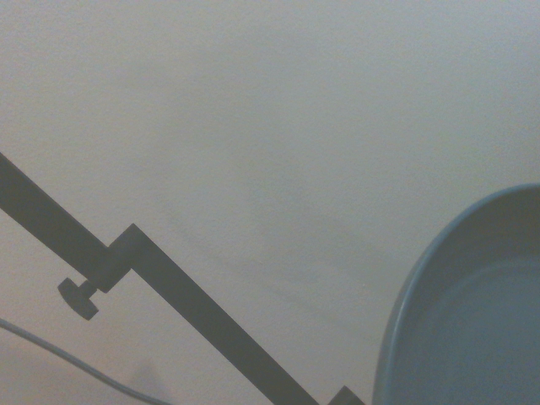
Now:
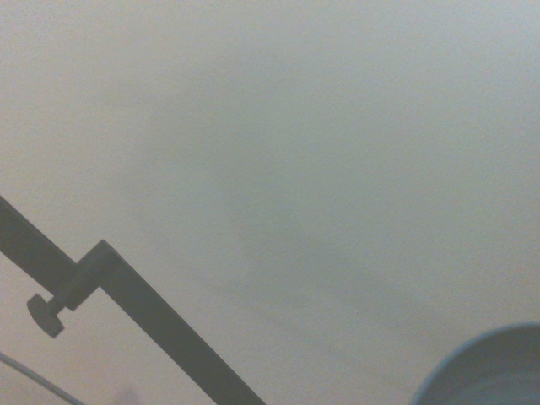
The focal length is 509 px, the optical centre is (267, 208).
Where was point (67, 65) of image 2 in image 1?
[83, 47]
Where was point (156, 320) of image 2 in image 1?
[187, 300]
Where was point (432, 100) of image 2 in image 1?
[438, 80]
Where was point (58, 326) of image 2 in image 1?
[92, 309]
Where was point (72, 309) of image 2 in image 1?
[105, 291]
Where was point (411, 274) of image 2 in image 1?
[415, 250]
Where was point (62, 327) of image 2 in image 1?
[96, 310]
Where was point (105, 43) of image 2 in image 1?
[121, 24]
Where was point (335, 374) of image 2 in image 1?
[343, 346]
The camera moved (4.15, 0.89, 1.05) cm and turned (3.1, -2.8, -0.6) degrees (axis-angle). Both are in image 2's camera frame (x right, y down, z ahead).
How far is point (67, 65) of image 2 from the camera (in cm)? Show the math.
Same point in image 1: (83, 47)
Lens distortion: small
Corrected for the turn = (83, 47) rotated by (-3.1, 2.8, 0.6) degrees = (115, 77)
Shift in x = 115 − 67 = 48 px
Pixels from centre = 115 − 267 = -152 px
Depth = (focal length × move right − pixels from centre × move ahead) / shift = (509 × 4.15 − (-152) × 1.05) / 48 = (2112.35 − (-159.6)) / 48 = 2271.95 / 48 = 47.3 cm
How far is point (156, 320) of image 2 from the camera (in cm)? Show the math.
Same point in image 1: (187, 300)
Lens distortion: small
Corrected for the turn = (187, 300) rotated by (-3.1, 2.8, 0.6) degrees = (210, 327)
Shift in x = 210 − 156 = 54 px
Pixels from centre = 210 − 267 = -57 px
Depth = (focal length × move right − pixels from centre × move ahead) / shift = (509 × 4.15 − (-57) × 1.05) / 54 = (2112.35 − (-59.85)) / 54 = 2172.2 / 54 = 40.2 cm
